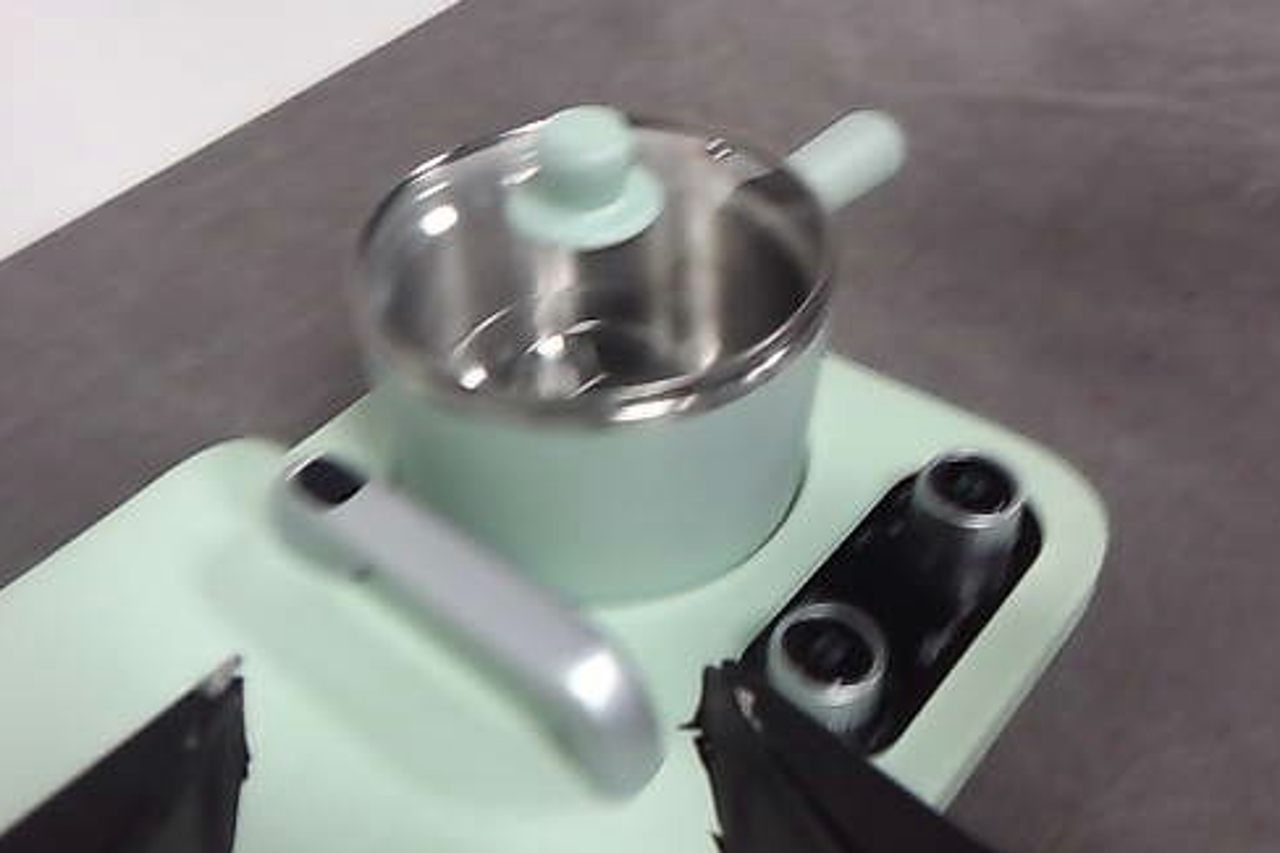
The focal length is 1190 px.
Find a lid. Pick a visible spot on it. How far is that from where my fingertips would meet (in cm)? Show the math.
Where the fingertips would meet: pixel (483, 705), depth ≈ 12.3 cm
Lid: pixel (607, 305), depth ≈ 44.9 cm
Forward = object depth − fingertip depth = 44.9 − 12.3 = 32.6 cm
Right of the fingertips ≈ 4.9 cm
Down from the fingertips ≈ -7.2 cm
Straight-line distance = √(forward² + right² + down²) = √(32.6² + 4.9² + (-7.2)²) = 33.7 cm
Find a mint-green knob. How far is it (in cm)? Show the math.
Pixel: (591, 195)
Edge pixels: (564, 244), (624, 119)
Size in pixels = √((624 − 564)² + (244 − 119)²) = 139 px
True size ≈ 4.2 cm
Depth = focal length × true size / size in pixels = 1190 × 4.2 / 139 = 36.0 cm
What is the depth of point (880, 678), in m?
0.343
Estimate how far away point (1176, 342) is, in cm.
53.7
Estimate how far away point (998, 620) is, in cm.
37.3
